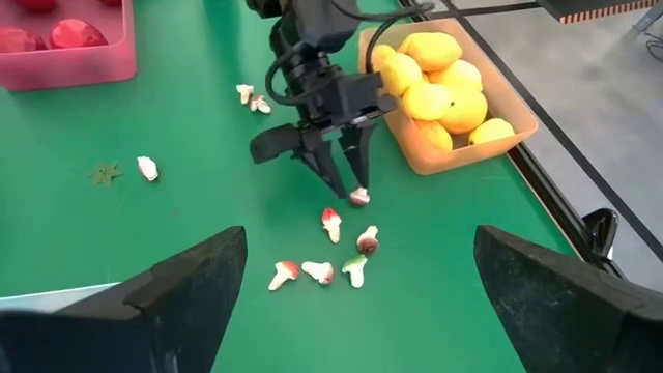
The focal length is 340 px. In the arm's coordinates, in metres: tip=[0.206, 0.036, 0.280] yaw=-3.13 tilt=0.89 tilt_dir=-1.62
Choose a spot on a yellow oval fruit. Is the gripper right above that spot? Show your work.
Yellow oval fruit: pixel (495, 130)
Where the gripper would land: (321, 340)
Offset right in the image: about 0.242 m
Offset up in the image: about 0.273 m
Image right, in the arm's axes = (cos(yaw), sin(yaw)) = (cos(-3.13), sin(-3.13)) = (-1.000, -0.012)
Image up, in the arm's axes = (-sin(yaw), cos(yaw)) = (0.012, -1.000)
Move = offset right * image right + offset up * image up = 0.242 * (-1.000, -0.012) + 0.273 * (0.012, -1.000) = (-0.239, -0.276) m
Target = tip + move = (0.206, 0.036) + (-0.239, -0.276) = (-0.033, -0.240) m
Distance to move = sqrt((-0.239)^2 + (-0.276)^2) = 0.365 m
Lined up (within 0.02 m)? 0.365 >= 0.02, so no
